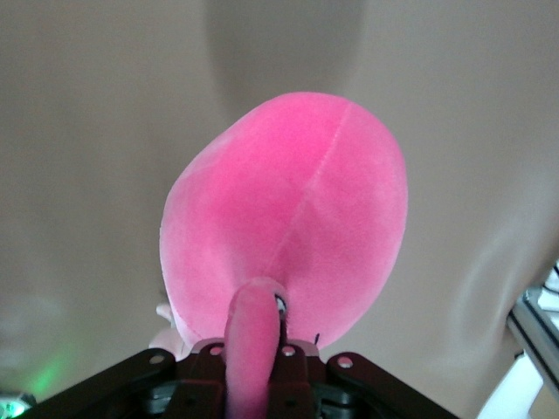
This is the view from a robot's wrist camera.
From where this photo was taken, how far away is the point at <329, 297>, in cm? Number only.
15.9

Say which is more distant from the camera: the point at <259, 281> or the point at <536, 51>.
point at <536, 51>

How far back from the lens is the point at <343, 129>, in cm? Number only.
16.0

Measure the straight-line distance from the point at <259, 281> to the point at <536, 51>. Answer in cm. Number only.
38.7

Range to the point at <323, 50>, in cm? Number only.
36.2

